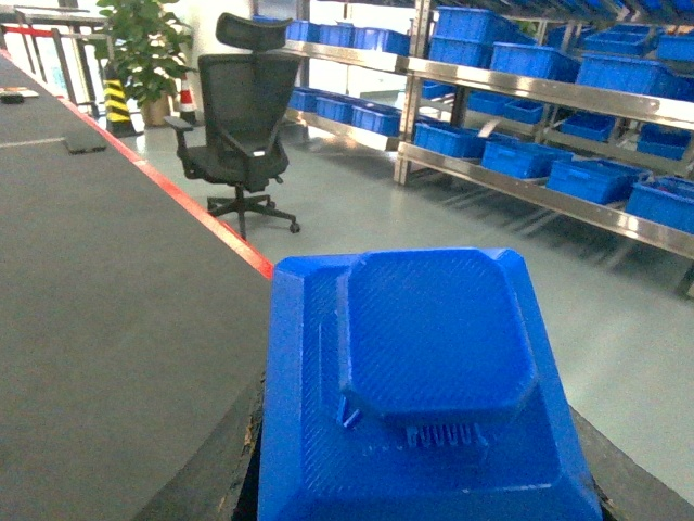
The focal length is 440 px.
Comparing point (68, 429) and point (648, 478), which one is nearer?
point (648, 478)

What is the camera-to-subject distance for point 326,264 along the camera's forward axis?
75 mm

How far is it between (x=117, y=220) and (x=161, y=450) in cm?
56.4

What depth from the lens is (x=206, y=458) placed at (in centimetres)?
6.7

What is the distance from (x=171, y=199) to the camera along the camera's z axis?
93.4 cm

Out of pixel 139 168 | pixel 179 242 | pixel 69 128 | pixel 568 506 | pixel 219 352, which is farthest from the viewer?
pixel 69 128

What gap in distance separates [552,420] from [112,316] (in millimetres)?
626

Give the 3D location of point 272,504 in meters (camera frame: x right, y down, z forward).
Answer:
(-0.012, 0.033, 0.062)

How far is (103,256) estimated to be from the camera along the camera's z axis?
71.3cm

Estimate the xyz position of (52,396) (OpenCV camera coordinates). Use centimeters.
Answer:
(-31.8, 13.1, 45.7)

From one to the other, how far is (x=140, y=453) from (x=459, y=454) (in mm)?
434

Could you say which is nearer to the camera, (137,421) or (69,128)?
(137,421)

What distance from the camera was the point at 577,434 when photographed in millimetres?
67

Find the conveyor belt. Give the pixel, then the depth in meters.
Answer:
(110, 327), 0.562 meters

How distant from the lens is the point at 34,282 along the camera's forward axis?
637mm

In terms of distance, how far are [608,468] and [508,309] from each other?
0.091ft

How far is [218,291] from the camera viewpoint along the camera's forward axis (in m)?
0.650

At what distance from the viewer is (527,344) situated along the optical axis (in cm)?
6.3
